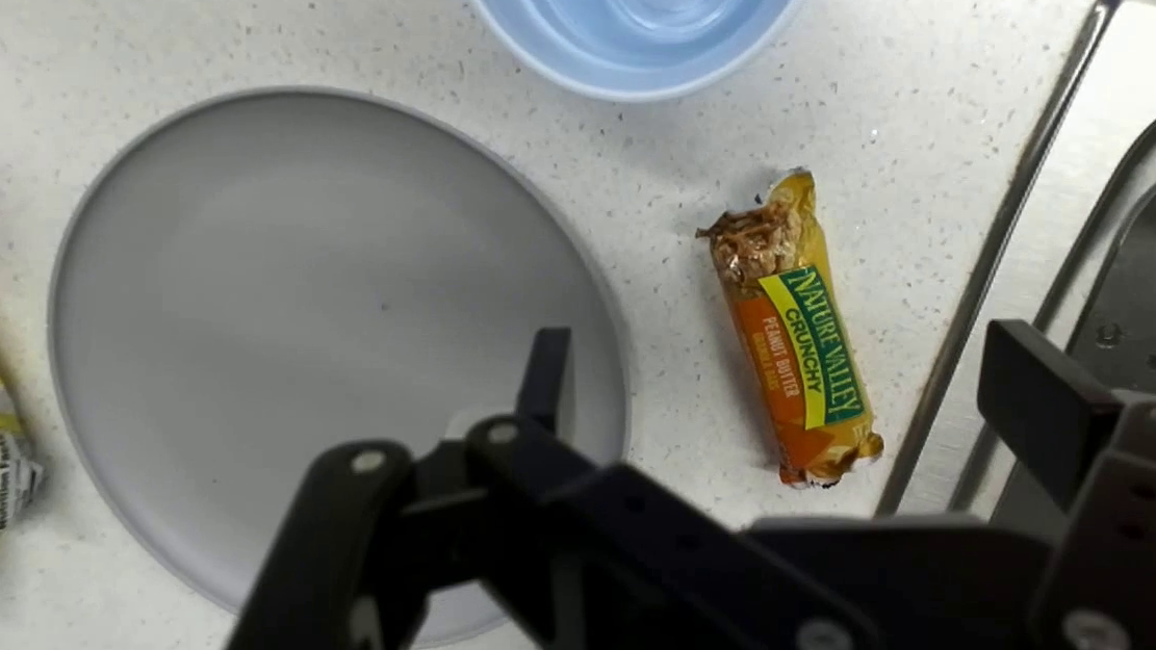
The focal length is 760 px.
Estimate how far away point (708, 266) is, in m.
0.317
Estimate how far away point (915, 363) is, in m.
0.319
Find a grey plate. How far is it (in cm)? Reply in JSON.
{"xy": [316, 267], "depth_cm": 33.3}
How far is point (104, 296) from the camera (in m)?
0.344
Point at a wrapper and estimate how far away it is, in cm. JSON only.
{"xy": [769, 247], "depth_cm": 28.8}
